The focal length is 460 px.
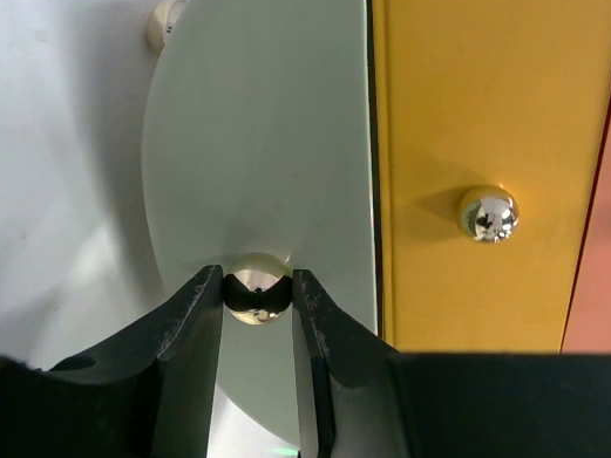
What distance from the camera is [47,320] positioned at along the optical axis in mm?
126

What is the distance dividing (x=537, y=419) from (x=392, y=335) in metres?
0.213

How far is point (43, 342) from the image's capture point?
12.5cm

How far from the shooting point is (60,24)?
133 millimetres

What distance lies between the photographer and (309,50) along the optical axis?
0.385 ft

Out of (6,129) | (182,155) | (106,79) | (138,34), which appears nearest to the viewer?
(6,129)

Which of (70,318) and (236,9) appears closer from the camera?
(236,9)

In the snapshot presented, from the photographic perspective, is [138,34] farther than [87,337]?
Yes

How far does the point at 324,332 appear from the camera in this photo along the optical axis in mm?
91

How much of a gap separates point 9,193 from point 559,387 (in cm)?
12.6

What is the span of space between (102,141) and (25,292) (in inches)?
2.36

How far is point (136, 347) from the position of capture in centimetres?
8.0

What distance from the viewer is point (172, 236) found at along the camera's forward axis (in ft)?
0.489

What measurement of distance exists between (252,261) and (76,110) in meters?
0.074

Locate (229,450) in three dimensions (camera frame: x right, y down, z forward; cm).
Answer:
(-4.6, 13.2, 27.1)

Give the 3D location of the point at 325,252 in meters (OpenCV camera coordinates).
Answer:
(0.006, 0.007, 0.144)

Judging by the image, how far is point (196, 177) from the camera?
138 mm

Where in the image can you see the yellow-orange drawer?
[479,113]
